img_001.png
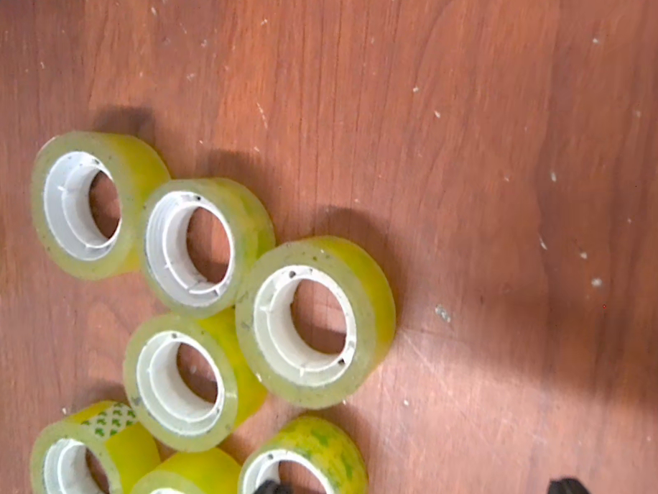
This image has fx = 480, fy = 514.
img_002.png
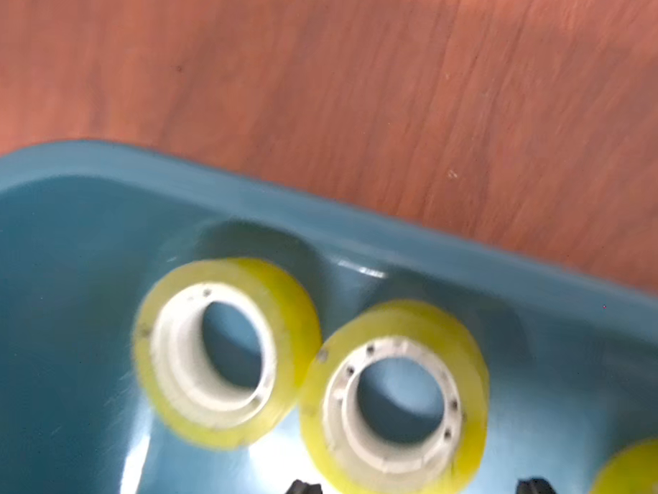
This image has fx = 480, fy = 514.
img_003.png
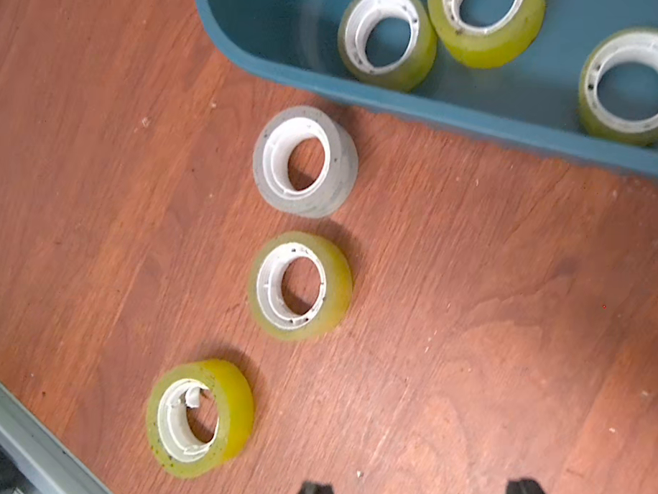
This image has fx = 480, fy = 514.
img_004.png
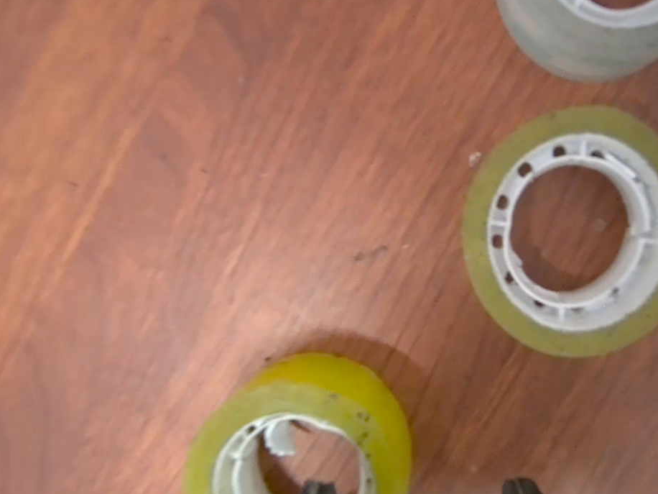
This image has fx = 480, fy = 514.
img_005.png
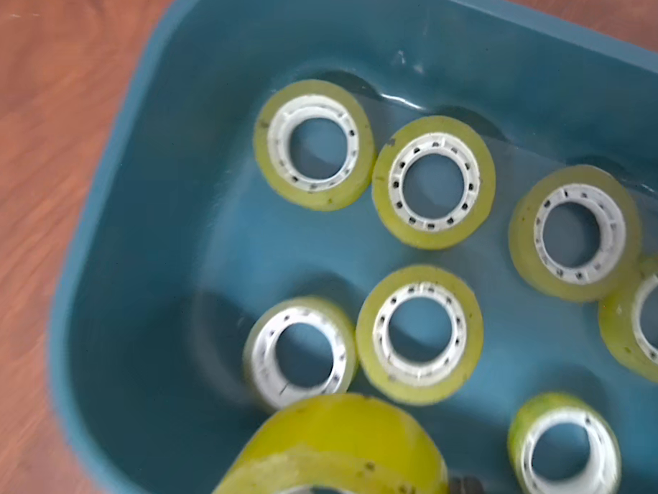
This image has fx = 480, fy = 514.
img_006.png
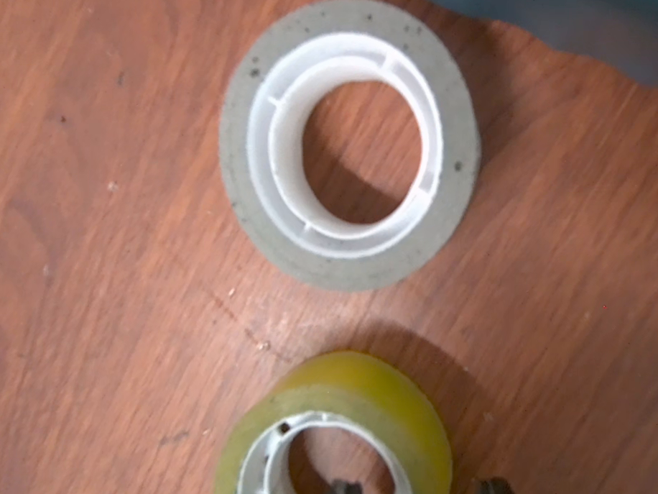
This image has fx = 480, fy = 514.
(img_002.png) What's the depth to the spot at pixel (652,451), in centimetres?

10.6

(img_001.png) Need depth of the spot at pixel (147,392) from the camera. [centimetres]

18.6

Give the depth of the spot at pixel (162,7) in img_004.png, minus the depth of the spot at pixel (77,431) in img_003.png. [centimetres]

-17.6

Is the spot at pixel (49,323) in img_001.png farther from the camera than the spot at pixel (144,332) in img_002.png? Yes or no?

yes

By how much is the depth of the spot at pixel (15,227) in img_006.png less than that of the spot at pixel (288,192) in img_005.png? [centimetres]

5.9

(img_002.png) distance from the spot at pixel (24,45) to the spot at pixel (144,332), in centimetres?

9.9

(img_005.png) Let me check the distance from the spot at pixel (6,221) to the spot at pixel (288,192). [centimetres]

12.6

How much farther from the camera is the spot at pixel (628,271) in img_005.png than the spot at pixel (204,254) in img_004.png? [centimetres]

3.8

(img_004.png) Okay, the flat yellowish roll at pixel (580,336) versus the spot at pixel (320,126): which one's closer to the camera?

flat yellowish roll at pixel (580,336)

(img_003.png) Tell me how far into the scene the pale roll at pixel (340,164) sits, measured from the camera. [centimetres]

22.1

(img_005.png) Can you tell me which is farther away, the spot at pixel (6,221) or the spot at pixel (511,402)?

spot at pixel (6,221)

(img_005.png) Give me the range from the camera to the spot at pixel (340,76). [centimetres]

21.0

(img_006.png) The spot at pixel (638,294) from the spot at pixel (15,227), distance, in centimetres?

14.5

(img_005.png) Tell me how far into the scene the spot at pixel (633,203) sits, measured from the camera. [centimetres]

16.7

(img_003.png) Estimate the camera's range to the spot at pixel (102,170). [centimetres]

31.5

